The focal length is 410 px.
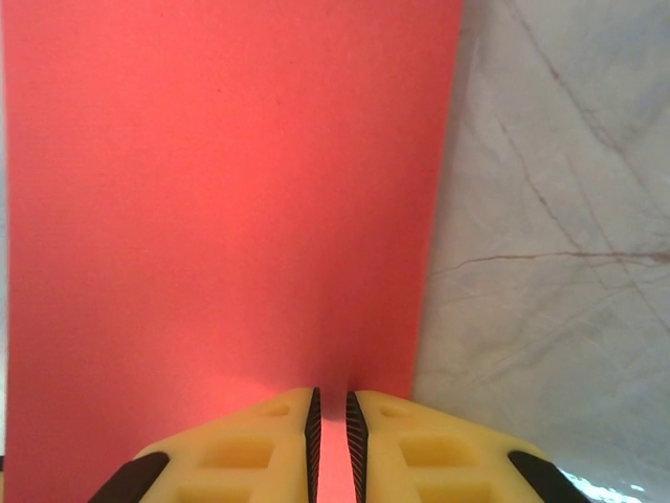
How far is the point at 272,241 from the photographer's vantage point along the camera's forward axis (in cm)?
8.1

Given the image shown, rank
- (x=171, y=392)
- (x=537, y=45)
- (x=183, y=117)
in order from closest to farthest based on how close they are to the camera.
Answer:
(x=537, y=45)
(x=183, y=117)
(x=171, y=392)

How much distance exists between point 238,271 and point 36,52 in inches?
2.31

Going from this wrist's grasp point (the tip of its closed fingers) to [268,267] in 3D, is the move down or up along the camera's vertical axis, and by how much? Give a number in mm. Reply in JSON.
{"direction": "up", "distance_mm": 32}

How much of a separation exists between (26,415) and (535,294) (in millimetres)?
132

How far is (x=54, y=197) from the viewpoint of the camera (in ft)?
0.29

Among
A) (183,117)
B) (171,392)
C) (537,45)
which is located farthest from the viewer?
(171,392)

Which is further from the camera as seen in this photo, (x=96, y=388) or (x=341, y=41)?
(x=96, y=388)

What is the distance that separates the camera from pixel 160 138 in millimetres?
79

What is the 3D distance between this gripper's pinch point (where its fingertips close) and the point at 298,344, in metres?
0.02

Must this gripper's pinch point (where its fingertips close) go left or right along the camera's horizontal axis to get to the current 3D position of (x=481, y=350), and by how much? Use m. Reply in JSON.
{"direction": "right", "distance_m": 0.025}

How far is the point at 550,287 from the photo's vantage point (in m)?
0.06

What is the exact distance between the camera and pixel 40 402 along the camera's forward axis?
0.11 metres

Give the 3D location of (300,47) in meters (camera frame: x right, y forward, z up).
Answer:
(-0.004, 0.063, 0.032)

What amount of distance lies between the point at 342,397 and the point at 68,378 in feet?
0.24

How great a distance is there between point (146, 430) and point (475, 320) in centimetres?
8.7

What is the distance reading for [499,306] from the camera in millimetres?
68

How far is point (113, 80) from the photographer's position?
0.08 metres

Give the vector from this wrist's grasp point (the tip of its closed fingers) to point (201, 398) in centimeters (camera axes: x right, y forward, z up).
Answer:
(-3.2, 0.6, 0.0)

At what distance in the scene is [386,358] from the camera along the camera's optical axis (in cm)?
8.1

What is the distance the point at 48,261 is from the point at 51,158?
0.080 ft

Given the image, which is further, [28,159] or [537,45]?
[28,159]

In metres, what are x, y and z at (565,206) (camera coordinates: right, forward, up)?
(0.033, 0.057, 0.006)

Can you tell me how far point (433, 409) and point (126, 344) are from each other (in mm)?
73

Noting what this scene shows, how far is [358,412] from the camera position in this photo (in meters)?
0.08

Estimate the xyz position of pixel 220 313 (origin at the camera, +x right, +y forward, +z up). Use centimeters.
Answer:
(-2.4, 9.0, -1.3)

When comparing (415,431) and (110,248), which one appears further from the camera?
(110,248)
